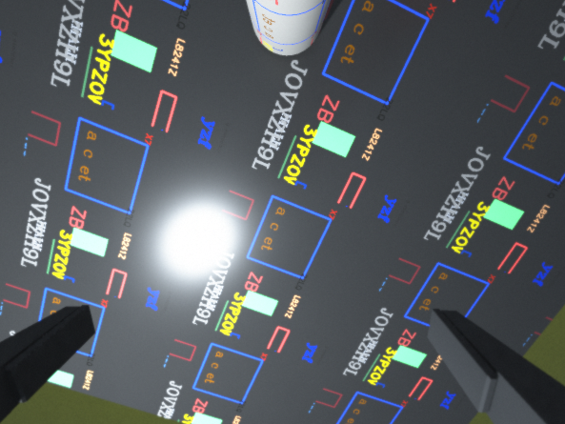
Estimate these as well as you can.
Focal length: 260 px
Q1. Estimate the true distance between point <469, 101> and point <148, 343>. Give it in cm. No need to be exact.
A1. Approximately 47cm.

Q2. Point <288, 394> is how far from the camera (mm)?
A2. The camera is 368mm from point <288, 394>.

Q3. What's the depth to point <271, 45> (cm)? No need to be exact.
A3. It's about 23cm away.

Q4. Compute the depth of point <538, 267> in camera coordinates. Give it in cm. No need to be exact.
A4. Estimated at 32cm.

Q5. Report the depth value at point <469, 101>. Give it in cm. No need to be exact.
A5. I'd say 27cm.

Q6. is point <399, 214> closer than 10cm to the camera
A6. no

